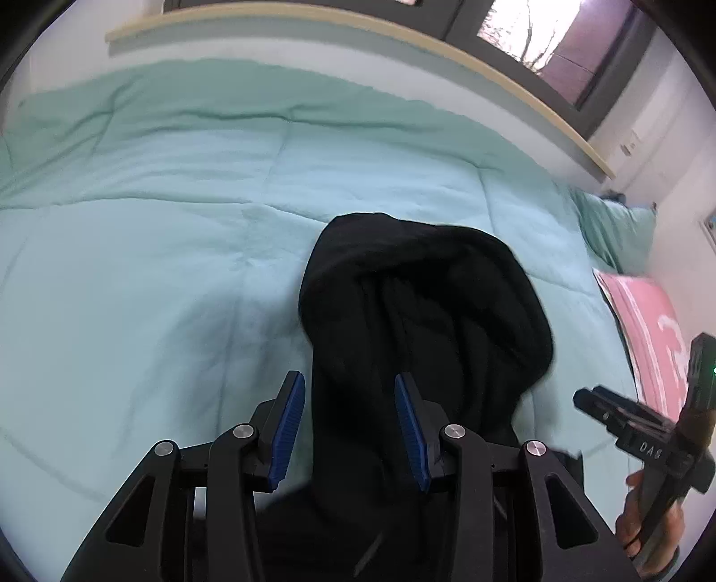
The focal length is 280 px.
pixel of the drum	no drum in this image
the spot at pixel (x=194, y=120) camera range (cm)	31.5
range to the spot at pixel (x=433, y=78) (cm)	40.5
